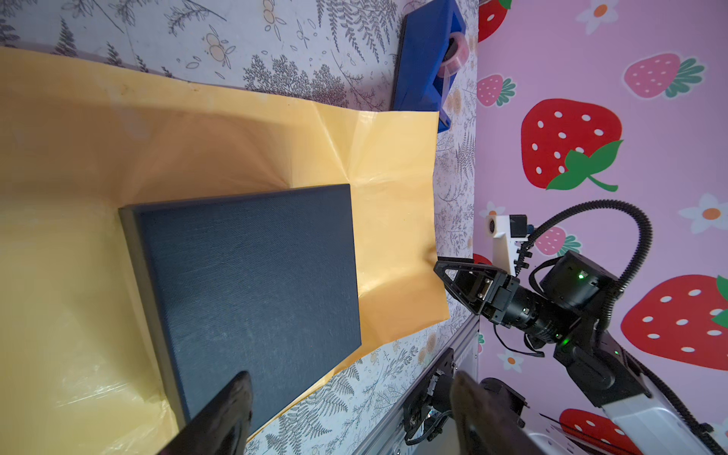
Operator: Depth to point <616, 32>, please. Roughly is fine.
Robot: Approximately 48 cm.
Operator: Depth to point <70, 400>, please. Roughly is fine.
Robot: Approximately 15 cm.
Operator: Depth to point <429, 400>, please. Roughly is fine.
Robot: Approximately 49 cm.
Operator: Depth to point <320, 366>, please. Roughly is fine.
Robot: Approximately 19 cm.
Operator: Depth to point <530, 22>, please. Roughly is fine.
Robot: Approximately 56 cm.
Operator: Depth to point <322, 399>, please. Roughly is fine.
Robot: Approximately 30 cm.
